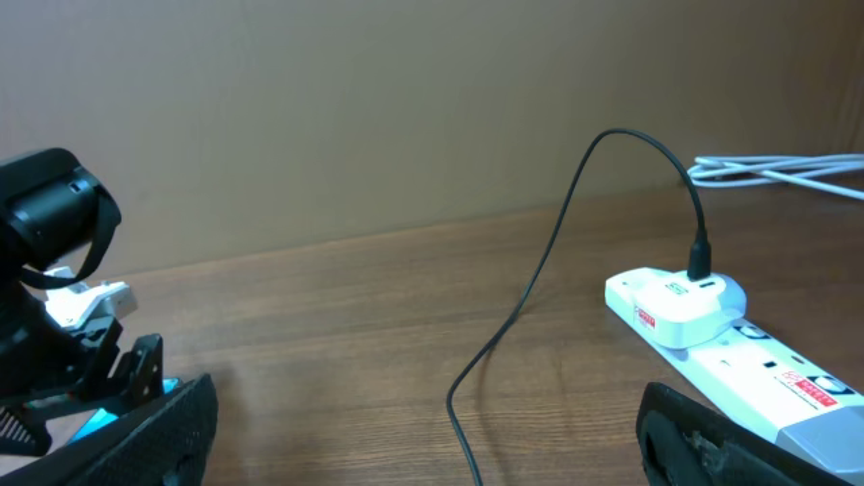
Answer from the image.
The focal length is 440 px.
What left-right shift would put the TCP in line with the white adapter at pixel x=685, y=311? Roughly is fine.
right 17 centimeters

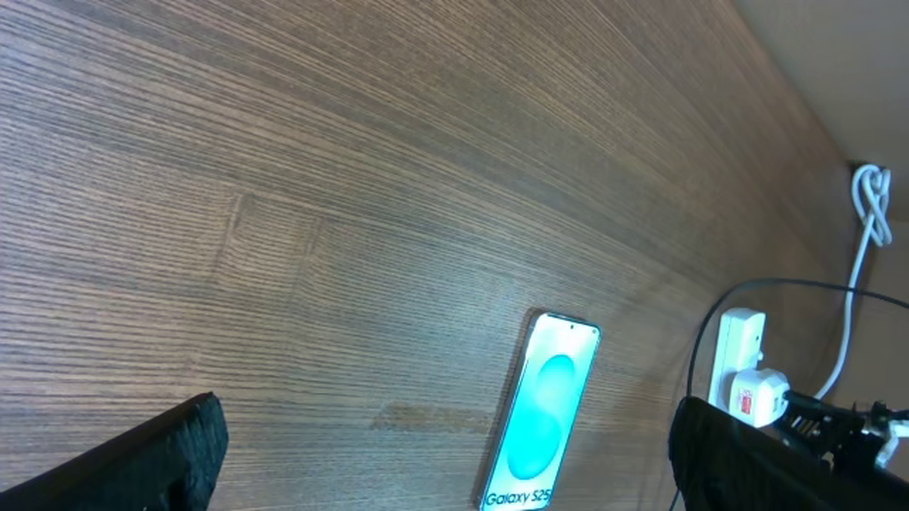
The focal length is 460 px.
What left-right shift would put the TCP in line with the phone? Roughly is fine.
right 8 centimeters

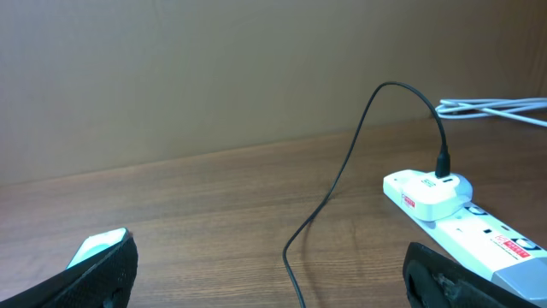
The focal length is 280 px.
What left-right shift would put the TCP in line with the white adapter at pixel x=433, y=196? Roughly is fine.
right 17 centimeters

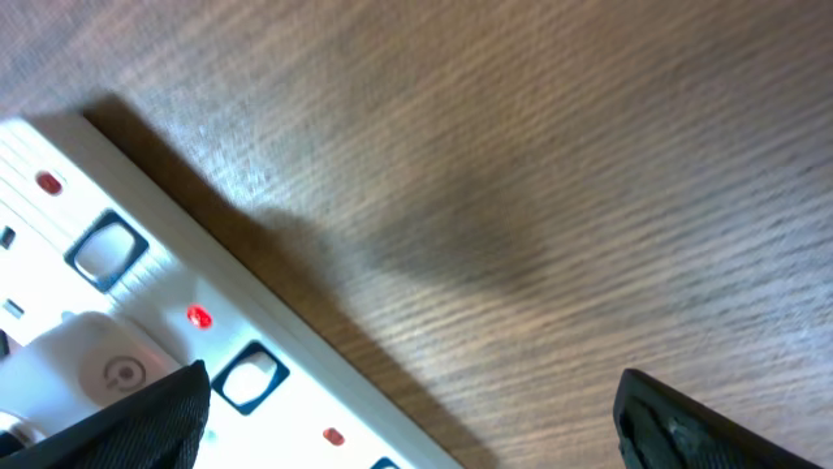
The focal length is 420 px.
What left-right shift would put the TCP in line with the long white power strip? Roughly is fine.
left 9 centimeters

